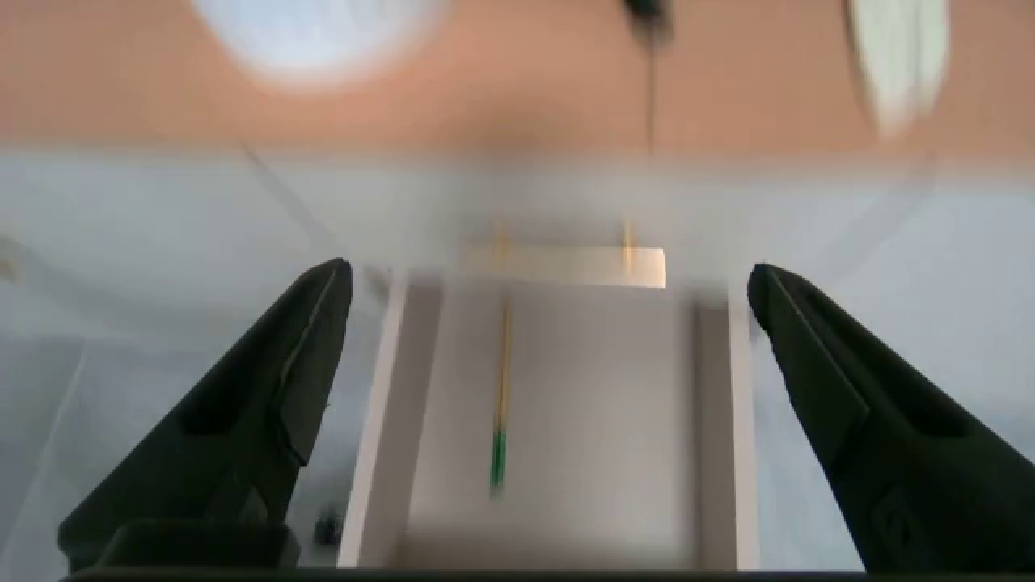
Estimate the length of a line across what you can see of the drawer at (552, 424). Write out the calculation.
Real span ≈ 34.4 cm
Edges: (367, 421), (752, 429)
Apparent span = √((752 - 367)² + (429 - 421)²) = 385 px
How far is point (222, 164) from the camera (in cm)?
29.5
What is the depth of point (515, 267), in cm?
38.6
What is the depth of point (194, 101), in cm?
31.5
